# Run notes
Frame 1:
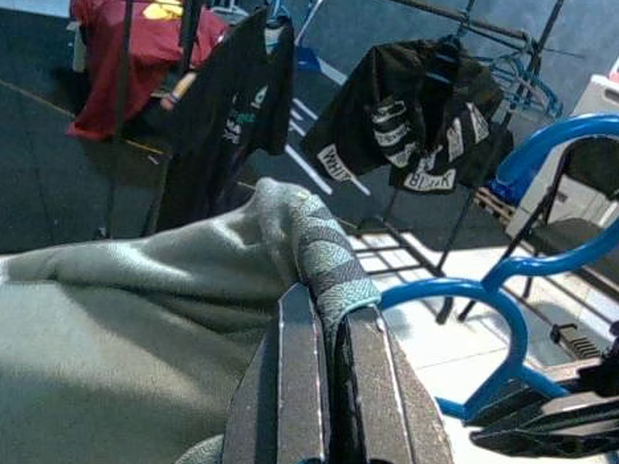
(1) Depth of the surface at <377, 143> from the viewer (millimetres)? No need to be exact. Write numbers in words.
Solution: One thousand fifty-four millimetres.
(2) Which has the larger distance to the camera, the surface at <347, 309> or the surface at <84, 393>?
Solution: The surface at <84, 393>.
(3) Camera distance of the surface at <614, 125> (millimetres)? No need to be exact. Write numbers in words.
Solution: One hundred thirty-six millimetres.
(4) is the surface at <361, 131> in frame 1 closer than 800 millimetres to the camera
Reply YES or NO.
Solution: NO.
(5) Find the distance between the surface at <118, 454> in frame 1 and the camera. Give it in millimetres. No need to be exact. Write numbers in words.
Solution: One hundred sixteen millimetres.
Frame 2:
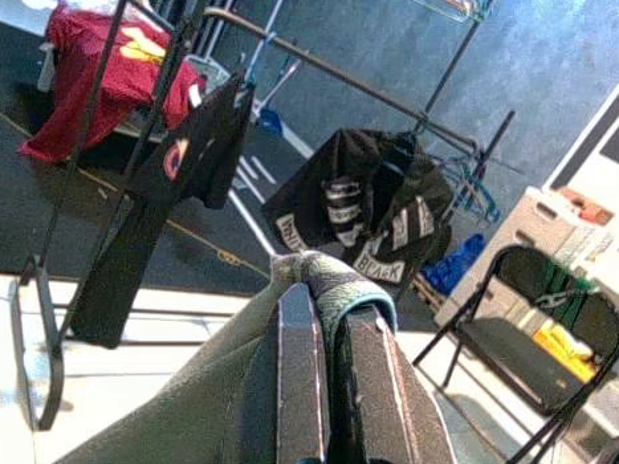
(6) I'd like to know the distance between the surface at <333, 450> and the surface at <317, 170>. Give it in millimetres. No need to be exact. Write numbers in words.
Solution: One thousand one hundred thirty-nine millimetres.
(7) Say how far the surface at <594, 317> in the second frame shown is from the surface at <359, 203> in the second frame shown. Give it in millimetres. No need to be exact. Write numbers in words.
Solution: Five hundred forty-three millimetres.
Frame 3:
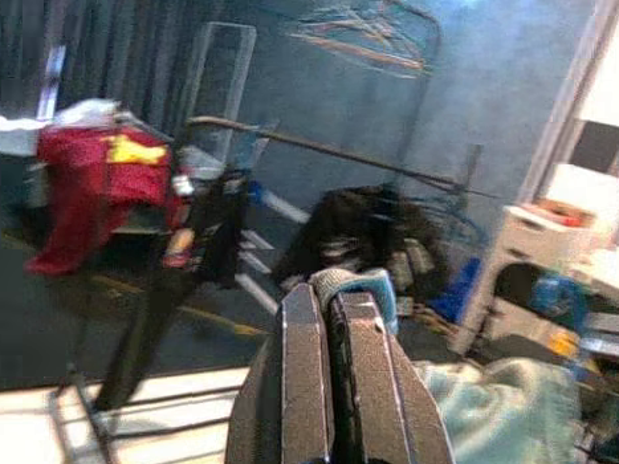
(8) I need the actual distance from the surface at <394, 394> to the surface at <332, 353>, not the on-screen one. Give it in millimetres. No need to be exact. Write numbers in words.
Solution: Twelve millimetres.
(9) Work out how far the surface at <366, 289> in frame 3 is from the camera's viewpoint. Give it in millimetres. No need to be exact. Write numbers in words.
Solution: One hundred fifteen millimetres.
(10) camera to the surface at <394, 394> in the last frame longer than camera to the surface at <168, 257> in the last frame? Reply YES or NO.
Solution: NO.
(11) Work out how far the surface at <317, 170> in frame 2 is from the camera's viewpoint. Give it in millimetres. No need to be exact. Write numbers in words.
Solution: One thousand two hundred one millimetres.
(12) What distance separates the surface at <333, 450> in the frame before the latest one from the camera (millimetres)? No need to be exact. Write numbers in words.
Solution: Seventy-five millimetres.
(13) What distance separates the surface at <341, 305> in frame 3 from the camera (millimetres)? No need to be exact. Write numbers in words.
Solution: Ninety-one millimetres.
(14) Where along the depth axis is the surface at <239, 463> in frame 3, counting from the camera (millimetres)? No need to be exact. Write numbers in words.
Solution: Seventy millimetres.
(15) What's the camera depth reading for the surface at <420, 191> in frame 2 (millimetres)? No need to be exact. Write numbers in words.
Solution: One thousand ninety-seven millimetres.
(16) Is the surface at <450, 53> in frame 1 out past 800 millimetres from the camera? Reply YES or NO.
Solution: YES.
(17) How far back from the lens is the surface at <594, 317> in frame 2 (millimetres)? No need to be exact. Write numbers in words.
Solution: One thousand one hundred fifty-two millimetres.
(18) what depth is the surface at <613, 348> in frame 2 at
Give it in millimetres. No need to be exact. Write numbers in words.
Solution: One thousand one hundred twenty-four millimetres.
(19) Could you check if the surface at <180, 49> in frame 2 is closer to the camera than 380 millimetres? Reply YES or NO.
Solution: NO.
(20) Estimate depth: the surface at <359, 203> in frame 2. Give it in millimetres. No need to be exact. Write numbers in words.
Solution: One thousand one hundred fifty-one millimetres.
